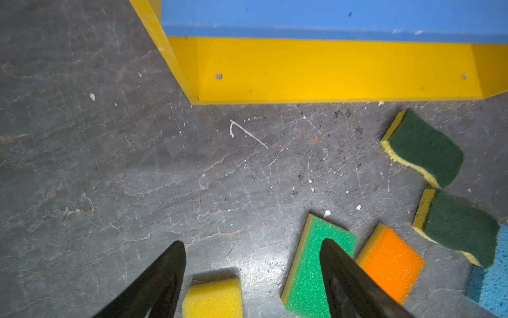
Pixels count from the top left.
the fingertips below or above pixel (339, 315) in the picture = above
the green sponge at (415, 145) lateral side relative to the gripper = right
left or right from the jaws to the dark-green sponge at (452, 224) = right
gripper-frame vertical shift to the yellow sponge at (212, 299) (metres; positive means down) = 0.157
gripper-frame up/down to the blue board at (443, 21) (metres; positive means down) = -0.113
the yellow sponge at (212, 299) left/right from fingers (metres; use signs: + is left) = 0.048
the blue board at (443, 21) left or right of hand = right
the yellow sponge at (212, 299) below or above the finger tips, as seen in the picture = below
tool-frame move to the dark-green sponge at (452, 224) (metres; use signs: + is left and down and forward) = [-0.293, 0.119, 0.122]
